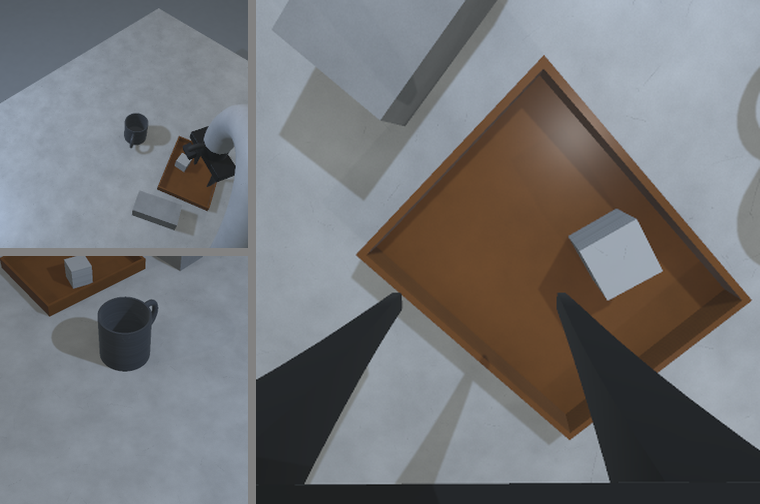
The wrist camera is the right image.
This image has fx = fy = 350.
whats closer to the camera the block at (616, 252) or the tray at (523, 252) the block
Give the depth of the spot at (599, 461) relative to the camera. 309mm
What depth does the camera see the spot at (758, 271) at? 262mm
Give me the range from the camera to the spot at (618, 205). 244mm
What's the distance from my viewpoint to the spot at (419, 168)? 237mm
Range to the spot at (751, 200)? 247mm
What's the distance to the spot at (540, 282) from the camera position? 258mm
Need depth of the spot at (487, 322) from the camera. 267mm
